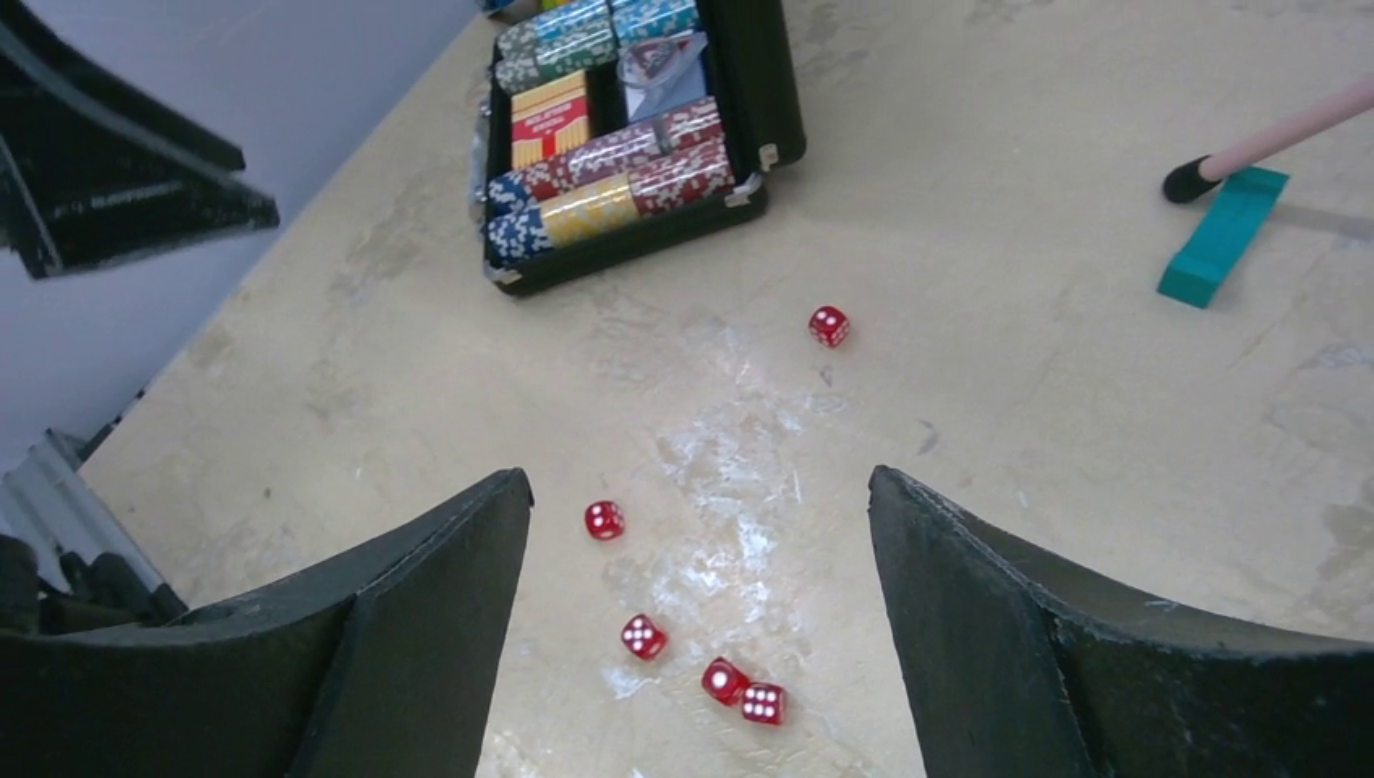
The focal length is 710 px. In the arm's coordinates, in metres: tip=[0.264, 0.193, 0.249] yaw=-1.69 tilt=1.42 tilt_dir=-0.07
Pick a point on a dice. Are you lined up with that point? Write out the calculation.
Dice: pixel (603, 511)
Where the gripper would land, going straight down: (856, 718)
Offset right in the picture ≈ -0.125 m
Offset up in the picture ≈ 0.113 m
Picture right, in the arm's axes = (cos(yaw), sin(yaw)) = (cos(-1.69), sin(-1.69)) = (-0.119, -0.993)
Picture up, in the arm's axes = (-sin(yaw), cos(yaw)) = (0.993, -0.119)
Move = offset right × picture right + offset up × picture up = -0.125 × (-0.119, -0.993) + 0.113 × (0.993, -0.119) = (0.127, 0.111) m
Goal = tip + move = (0.264, 0.193) + (0.127, 0.111) = (0.391, 0.304) m
Distance to move = √(0.127² + 0.111²) = 0.169 m
Lined up (within 0.02 m)? 0.169 ≥ 0.02, so no
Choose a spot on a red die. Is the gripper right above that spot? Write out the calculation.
Red die: pixel (642, 636)
Where the gripper would land, going straight down: (856, 718)
Offset right in the picture ≈ -0.102 m
Offset up in the picture ≈ 0.042 m
Picture right, in the arm's axes = (cos(yaw), sin(yaw)) = (cos(-1.69), sin(-1.69)) = (-0.119, -0.993)
Picture up, in the arm's axes = (-sin(yaw), cos(yaw)) = (0.993, -0.119)
Move = offset right × picture right + offset up × picture up = -0.102 × (-0.119, -0.993) + 0.042 × (0.993, -0.119) = (0.054, 0.096) m
Goal = tip + move = (0.264, 0.193) + (0.054, 0.096) = (0.318, 0.289) m
Distance to move = √(0.054² + 0.096²) = 0.110 m
Lined up (within 0.02 m)? 0.110 ≥ 0.02, so no
